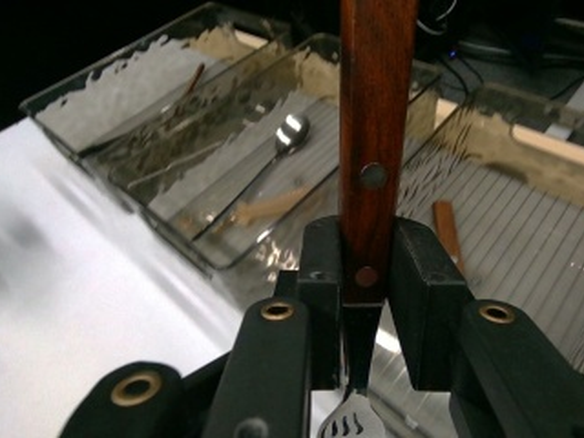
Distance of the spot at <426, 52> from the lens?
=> 153.9 cm
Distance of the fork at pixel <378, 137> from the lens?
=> 7.8 cm
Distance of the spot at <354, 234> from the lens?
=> 8.7 cm
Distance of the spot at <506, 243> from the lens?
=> 30.5 cm
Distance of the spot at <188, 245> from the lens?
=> 27.1 cm
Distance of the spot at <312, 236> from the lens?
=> 8.9 cm
